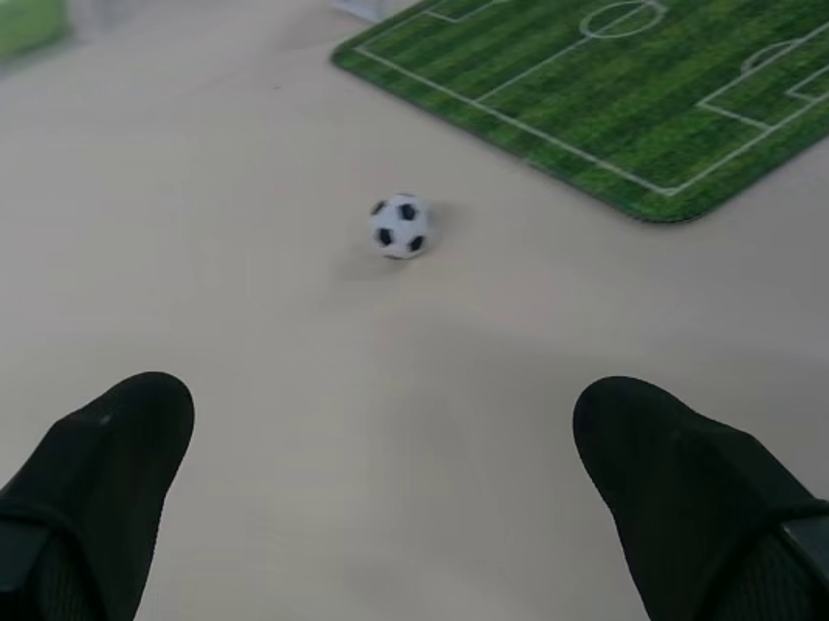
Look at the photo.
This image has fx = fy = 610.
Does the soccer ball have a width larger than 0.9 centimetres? yes
